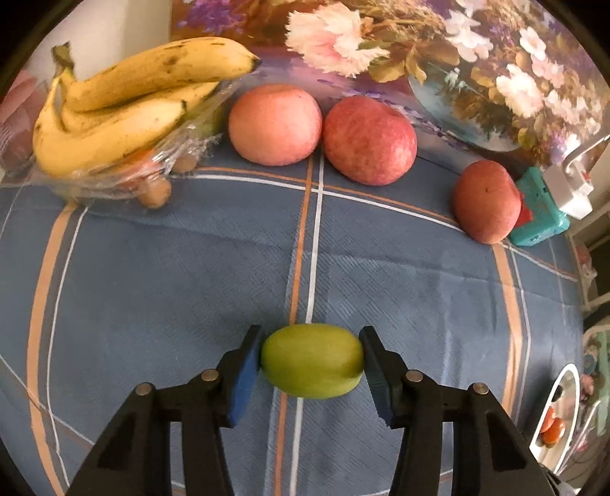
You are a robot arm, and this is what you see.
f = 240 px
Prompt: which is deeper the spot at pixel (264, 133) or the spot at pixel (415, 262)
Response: The spot at pixel (415, 262) is deeper.

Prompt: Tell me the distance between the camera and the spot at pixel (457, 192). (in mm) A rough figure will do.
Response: It's 177 mm away.

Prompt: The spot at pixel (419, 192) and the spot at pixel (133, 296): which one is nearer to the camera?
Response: Going with the spot at pixel (133, 296).

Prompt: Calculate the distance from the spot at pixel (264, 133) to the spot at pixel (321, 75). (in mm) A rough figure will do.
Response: About 88 mm apart.

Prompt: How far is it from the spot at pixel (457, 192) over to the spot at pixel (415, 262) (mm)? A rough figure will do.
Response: About 90 mm apart.

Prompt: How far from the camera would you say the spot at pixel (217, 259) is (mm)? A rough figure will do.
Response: I'd say 137 mm.

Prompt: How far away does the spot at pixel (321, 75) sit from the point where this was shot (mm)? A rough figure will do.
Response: I'd say 152 mm.

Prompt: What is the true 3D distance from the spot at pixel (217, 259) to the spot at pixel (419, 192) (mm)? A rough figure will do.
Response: Estimated: 180 mm.

